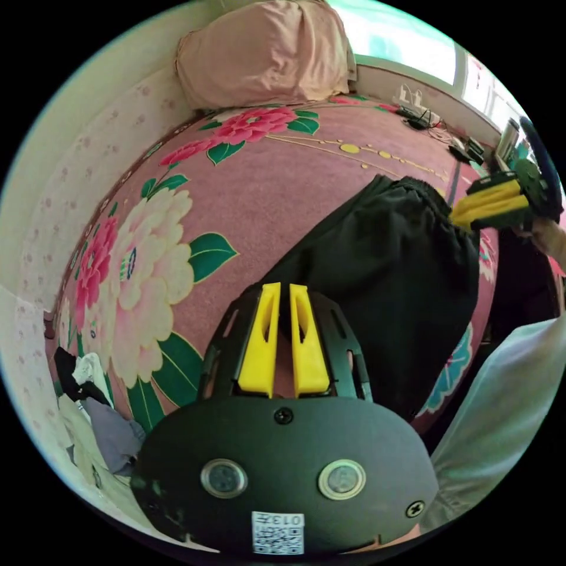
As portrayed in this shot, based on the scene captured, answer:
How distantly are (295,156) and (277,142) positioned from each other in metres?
0.108

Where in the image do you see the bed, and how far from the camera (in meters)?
(283, 177), 0.283 meters

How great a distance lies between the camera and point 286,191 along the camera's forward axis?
0.267 metres

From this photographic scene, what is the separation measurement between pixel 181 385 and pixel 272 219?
0.291 metres

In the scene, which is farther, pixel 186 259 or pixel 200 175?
pixel 200 175

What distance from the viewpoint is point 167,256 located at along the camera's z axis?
0.275 meters

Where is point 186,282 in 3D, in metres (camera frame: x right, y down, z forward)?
(-0.162, -0.010, 0.243)

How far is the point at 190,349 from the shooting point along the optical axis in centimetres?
20.7

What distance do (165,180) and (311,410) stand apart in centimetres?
67.5

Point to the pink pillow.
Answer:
(265,53)

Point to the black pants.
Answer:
(388, 271)

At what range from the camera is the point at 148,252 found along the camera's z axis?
11.68 inches

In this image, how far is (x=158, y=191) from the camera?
1.256 ft

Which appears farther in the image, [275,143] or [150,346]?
[275,143]

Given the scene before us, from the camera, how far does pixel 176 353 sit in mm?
209

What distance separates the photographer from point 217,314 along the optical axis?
21.5cm

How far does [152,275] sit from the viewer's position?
0.883 feet

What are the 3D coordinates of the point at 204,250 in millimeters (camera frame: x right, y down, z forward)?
(-136, -63, 257)

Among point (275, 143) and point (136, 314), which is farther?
point (275, 143)

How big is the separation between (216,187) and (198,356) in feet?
1.103
